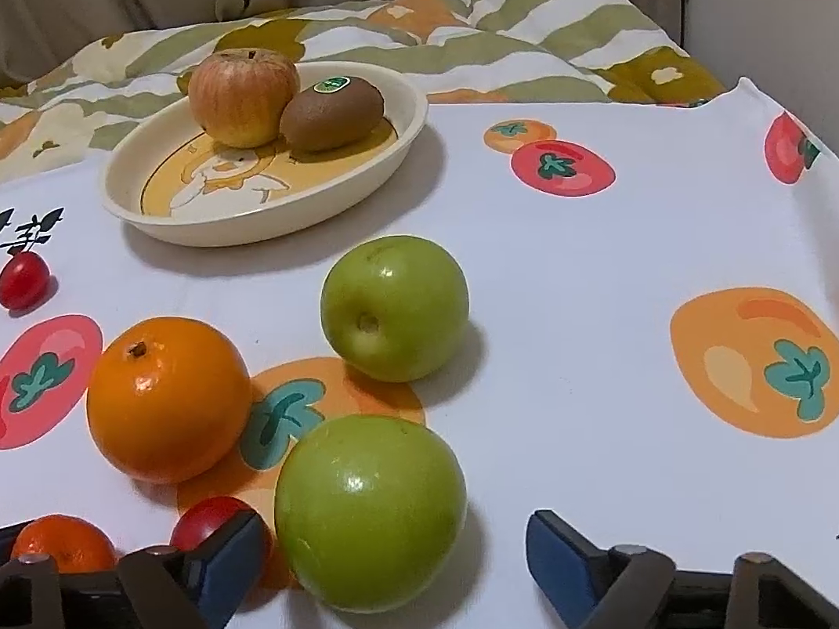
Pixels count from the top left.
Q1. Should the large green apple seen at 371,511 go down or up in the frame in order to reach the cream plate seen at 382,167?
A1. Up

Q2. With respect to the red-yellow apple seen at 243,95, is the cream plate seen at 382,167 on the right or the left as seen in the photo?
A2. Right

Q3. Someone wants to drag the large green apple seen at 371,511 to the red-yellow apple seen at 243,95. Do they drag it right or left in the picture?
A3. Left

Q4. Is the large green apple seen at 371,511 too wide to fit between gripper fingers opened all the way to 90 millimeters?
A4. No

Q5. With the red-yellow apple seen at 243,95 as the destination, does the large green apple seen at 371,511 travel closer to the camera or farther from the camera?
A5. Farther

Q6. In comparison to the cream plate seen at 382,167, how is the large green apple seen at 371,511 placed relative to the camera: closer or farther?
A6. Closer

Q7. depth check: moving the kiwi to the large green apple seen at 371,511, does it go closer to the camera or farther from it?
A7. Closer

